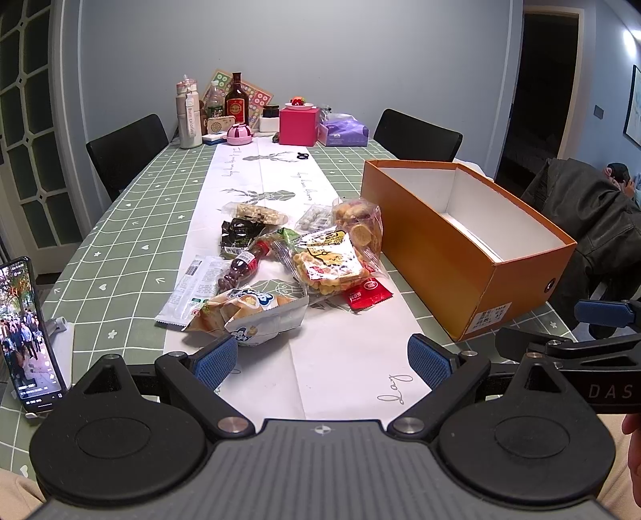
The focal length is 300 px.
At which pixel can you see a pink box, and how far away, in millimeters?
(299, 126), 890 millimeters

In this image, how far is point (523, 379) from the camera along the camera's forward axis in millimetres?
70

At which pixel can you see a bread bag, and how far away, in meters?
(248, 312), 0.266 meters

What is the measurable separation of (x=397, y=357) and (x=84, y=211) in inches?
63.11

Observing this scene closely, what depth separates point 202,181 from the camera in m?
0.661

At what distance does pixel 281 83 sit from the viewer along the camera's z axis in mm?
1048

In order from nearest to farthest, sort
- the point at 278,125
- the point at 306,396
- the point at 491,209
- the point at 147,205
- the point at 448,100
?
the point at 306,396 → the point at 491,209 → the point at 147,205 → the point at 278,125 → the point at 448,100

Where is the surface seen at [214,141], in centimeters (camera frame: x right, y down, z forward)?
(-37.0, -43.5, 93.1)

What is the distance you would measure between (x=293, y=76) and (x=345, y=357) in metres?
1.152

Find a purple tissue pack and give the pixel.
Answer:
(345, 134)

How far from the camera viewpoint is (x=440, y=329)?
13.27 inches

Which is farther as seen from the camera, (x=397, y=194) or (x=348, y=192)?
(x=348, y=192)

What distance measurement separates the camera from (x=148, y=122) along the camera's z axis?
2.858 feet

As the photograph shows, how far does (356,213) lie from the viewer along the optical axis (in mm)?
435

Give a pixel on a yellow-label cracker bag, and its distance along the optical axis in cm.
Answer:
(331,264), 35.8 cm

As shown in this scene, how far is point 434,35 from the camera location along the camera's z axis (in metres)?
0.984

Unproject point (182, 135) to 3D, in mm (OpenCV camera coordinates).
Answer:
(-466, -444, 860)

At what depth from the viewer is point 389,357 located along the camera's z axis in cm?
30.2

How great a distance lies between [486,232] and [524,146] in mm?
3142

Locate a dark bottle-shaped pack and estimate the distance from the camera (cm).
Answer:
(242, 268), 37.6 cm

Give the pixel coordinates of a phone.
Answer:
[28, 336]

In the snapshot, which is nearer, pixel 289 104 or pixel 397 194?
pixel 397 194

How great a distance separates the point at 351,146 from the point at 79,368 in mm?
964
